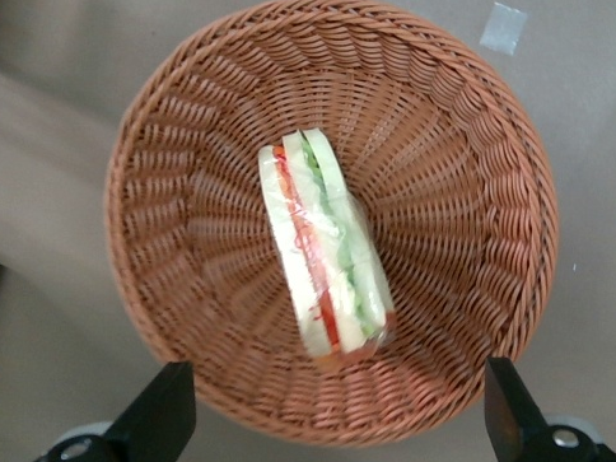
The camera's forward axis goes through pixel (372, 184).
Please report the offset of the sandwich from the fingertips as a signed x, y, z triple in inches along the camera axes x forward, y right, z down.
4.2, -0.6, -0.8

